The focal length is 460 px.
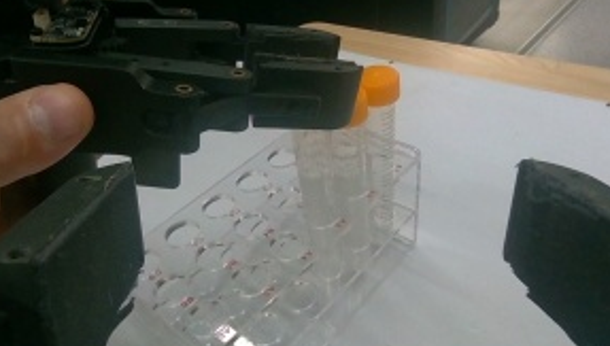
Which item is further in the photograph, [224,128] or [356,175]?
[356,175]

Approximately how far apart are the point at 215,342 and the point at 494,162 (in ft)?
0.823

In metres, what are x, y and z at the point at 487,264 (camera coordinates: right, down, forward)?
(0.106, 0.053, 0.270)

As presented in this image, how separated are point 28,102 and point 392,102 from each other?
5.74 inches

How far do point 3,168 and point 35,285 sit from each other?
0.087 metres

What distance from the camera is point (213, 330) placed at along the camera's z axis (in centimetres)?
17.9

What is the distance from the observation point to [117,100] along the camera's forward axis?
5.24 inches

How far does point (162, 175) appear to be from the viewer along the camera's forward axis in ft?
0.487

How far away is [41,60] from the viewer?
5.25 inches

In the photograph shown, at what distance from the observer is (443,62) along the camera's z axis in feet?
1.681

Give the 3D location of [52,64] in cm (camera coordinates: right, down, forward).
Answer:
(-7.3, -3.1, 13.3)

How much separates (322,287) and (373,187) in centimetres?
5.6

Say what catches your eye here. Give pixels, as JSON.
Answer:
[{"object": "clear plastic tube rack", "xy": [266, 287]}]

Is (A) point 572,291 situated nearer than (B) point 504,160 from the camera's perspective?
Yes

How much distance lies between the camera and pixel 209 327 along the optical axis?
0.180 metres

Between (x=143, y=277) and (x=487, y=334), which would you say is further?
(x=487, y=334)

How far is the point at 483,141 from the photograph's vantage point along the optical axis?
36.3cm

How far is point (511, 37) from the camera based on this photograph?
6.806ft
